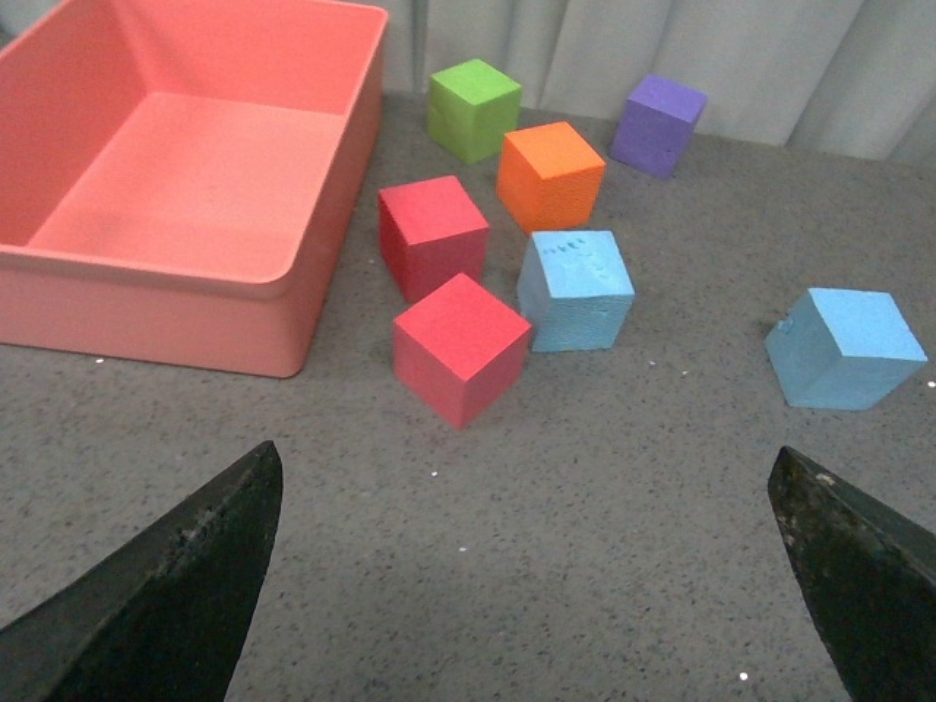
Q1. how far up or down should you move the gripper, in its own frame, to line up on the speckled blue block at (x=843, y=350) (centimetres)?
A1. down: 10.7 cm

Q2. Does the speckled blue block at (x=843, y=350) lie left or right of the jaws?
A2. right

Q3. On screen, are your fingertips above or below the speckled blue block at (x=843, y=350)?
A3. below

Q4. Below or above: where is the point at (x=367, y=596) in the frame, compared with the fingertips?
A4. below

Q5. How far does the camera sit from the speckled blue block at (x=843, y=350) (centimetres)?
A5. 35.8 cm

